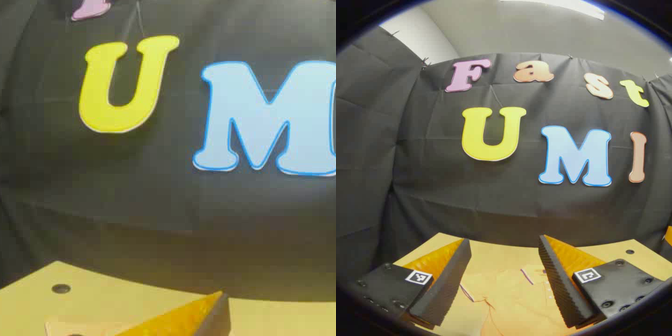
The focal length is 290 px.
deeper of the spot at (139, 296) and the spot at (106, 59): The spot at (106, 59).
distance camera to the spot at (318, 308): 0.49 meters.
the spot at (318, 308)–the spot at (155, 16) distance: 1.00 meters.
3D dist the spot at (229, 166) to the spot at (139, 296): 0.42 meters.
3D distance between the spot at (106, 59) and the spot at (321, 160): 0.70 meters.
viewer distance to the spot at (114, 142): 0.76 meters.
